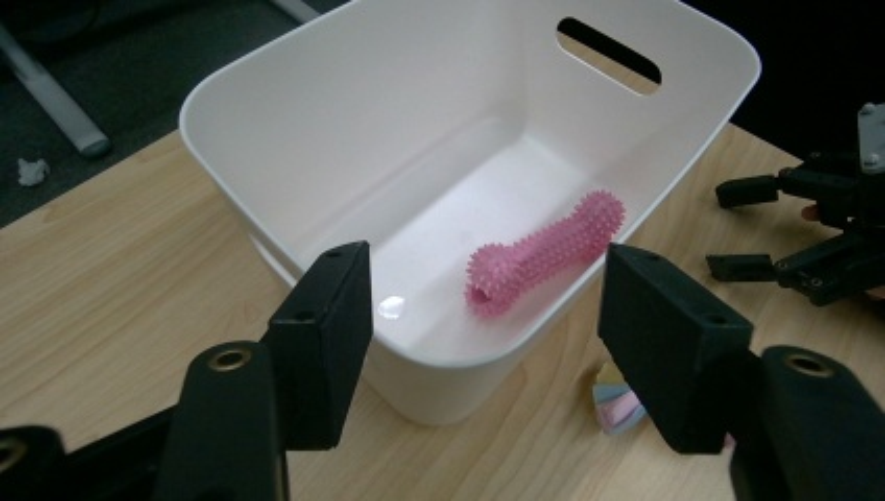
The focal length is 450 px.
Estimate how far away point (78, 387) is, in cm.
26.9
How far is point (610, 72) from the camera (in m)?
0.464
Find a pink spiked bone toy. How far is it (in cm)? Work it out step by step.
Position in the image: (508, 268)
Endpoints: (466, 294), (622, 205)
Span in pixels = sqrt((622 - 466)**2 + (294 - 205)**2) = 180 px
True span ~ 11.6 cm
Distance = focal length * true span / span in pixels = 450 * 11.6 / 180 = 29.0 cm
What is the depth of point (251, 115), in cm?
22.8
